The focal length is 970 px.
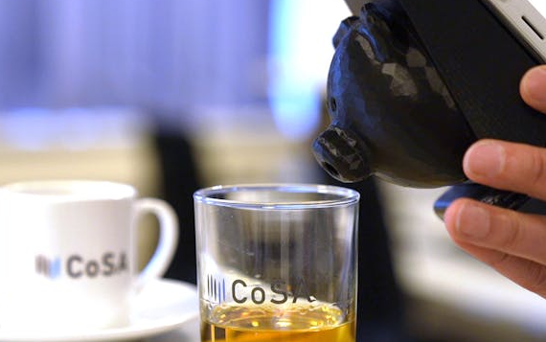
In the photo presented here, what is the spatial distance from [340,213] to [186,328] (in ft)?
0.94

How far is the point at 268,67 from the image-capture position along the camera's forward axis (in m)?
3.26

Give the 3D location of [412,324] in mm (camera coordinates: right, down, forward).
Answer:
(309, 340, 2163)

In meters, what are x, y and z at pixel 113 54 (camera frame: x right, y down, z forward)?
(-0.49, -0.36, 3.00)

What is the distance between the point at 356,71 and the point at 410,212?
2.01 m

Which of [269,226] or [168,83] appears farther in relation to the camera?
[168,83]

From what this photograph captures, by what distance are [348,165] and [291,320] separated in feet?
0.34

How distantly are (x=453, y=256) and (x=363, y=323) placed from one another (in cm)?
46

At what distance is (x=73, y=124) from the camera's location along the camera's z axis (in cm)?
297

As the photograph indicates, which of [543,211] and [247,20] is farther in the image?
[247,20]

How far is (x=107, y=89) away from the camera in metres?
3.03

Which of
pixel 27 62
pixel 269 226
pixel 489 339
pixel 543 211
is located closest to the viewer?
pixel 269 226

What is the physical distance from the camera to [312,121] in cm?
313

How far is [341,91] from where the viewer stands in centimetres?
59

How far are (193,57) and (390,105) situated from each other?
2607mm

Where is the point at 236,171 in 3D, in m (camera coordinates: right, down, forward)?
(-0.12, 0.00, 3.16)

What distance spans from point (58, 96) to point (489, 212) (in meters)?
2.53

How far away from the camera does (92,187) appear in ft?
2.83

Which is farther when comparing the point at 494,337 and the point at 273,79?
the point at 273,79

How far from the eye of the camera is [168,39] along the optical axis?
3.07m

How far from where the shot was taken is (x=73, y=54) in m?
2.95

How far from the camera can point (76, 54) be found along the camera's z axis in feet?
9.70

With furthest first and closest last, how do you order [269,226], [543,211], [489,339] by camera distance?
[489,339]
[543,211]
[269,226]
